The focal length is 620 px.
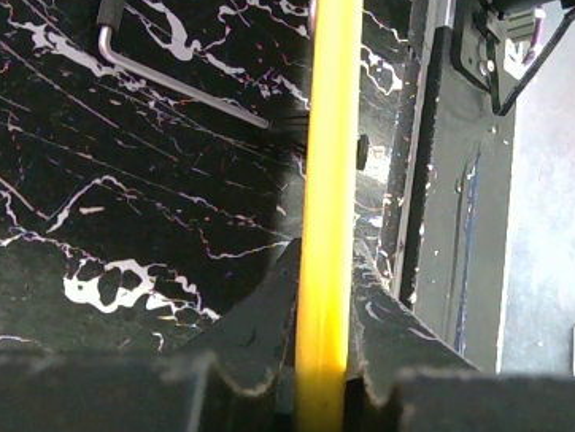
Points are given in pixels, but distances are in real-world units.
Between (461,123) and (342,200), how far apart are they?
0.435 metres

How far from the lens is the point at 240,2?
34.8cm

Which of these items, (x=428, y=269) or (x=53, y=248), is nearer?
(x=53, y=248)

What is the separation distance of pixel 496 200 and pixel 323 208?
471 mm

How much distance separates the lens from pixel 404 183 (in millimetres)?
448

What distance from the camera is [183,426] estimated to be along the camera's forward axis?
1.51 inches

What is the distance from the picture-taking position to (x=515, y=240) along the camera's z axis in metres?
0.542

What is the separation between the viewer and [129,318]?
295 millimetres

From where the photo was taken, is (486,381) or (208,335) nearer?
(486,381)

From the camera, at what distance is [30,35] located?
26.9cm

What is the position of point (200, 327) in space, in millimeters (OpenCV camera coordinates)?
(-43, 56, 321)

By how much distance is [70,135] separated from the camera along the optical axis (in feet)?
0.918

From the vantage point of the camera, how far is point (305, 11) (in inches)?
15.11

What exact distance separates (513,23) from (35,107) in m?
0.443

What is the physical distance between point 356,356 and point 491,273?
17.82 inches

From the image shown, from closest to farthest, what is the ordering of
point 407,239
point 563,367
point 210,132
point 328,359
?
point 328,359 < point 210,132 < point 407,239 < point 563,367

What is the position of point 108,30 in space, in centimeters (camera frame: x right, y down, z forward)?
(-8.3, -8.7, 28.9)

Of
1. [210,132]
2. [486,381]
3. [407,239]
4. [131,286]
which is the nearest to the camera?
[486,381]

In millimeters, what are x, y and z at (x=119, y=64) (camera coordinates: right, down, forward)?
(-79, -72, 295)

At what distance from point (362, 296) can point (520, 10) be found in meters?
0.485

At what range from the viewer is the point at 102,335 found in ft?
0.939

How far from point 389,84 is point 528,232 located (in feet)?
0.725

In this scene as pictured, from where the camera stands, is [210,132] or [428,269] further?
[428,269]
